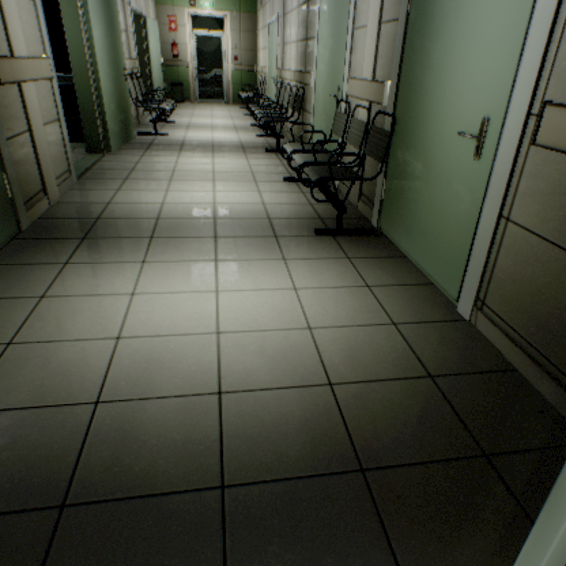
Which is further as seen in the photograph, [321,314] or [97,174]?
[97,174]

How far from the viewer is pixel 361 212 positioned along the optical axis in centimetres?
450

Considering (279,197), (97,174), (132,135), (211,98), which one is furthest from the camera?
(211,98)

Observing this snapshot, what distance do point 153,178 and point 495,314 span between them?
434cm

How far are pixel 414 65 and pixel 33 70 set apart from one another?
10.4 feet

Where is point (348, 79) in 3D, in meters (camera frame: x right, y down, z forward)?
(0.72, -2.13, 4.79)

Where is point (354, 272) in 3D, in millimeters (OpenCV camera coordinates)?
(524, -62, 3125)

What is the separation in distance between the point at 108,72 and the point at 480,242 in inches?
237

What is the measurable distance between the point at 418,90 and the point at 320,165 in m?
1.18

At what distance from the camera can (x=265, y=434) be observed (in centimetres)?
167

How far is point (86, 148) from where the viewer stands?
21.1 ft

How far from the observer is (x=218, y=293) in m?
2.77

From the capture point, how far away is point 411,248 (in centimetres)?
333

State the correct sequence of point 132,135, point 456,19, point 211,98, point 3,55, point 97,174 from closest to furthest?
point 456,19, point 3,55, point 97,174, point 132,135, point 211,98

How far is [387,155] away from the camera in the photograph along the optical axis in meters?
3.80

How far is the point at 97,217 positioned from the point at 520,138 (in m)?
3.39

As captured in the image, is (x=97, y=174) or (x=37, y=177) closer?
(x=37, y=177)

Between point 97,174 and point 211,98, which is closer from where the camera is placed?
point 97,174

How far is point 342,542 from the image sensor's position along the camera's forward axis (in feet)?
4.16

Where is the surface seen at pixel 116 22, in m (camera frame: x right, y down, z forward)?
(-2.41, -3.78, 6.96)

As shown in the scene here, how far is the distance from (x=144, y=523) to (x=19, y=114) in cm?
366

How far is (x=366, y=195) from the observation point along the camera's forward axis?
4424 millimetres

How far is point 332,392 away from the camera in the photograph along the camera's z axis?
1.91 meters
